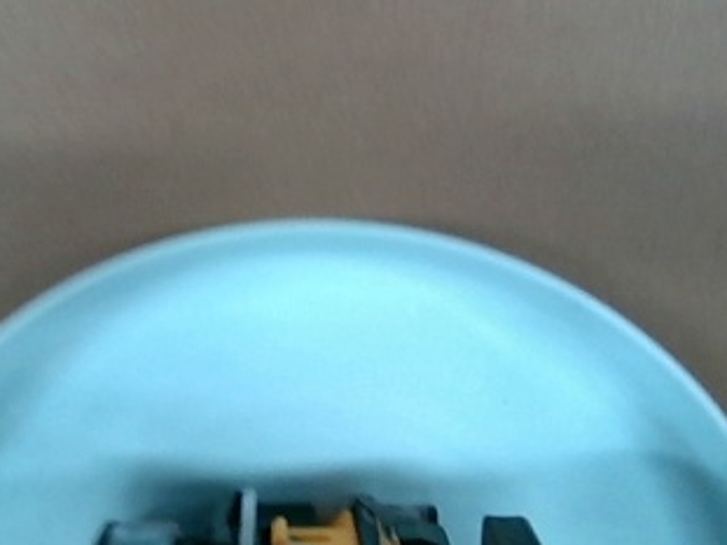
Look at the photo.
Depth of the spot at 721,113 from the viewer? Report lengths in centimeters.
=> 17.8 centimeters.
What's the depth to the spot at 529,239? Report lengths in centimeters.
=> 18.1 centimeters.
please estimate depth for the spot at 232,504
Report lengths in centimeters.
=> 18.0 centimeters.
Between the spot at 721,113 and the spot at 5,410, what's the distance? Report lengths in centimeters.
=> 15.0 centimeters.
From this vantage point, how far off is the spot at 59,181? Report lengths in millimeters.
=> 174 millimeters.
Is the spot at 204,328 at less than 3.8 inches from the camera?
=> No.
